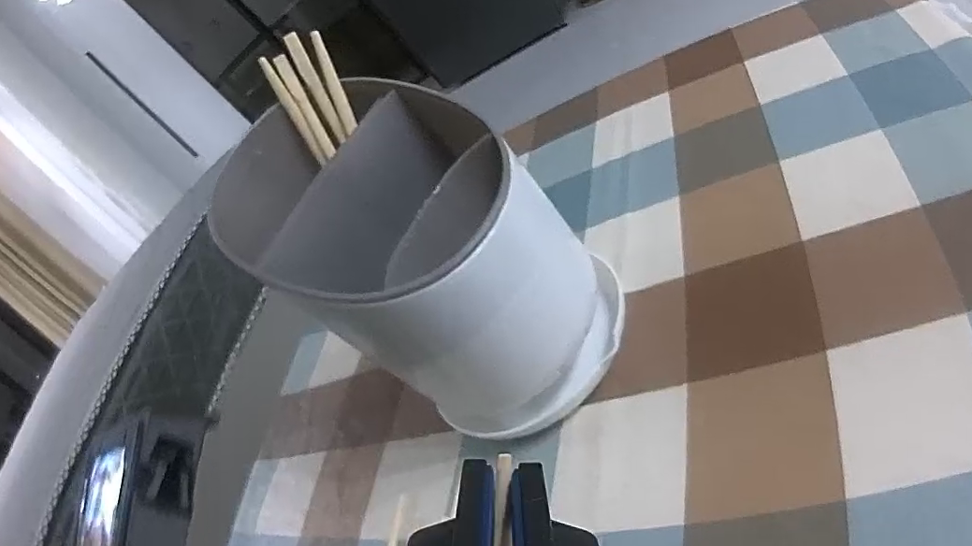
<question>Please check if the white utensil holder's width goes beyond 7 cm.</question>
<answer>yes</answer>
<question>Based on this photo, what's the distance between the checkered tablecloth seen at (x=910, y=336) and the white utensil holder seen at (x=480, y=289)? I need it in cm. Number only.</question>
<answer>17.1</answer>
